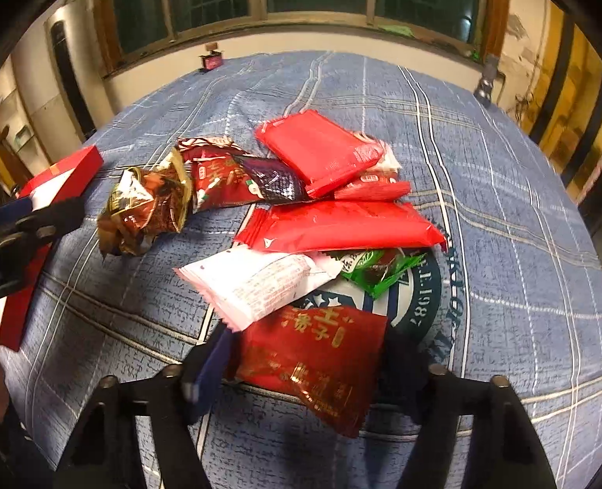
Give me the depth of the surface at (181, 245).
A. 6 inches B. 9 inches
A
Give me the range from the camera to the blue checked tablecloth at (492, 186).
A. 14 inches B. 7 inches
B
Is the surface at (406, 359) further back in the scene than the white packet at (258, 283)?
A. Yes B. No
B
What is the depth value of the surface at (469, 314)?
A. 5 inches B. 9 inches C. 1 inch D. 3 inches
A
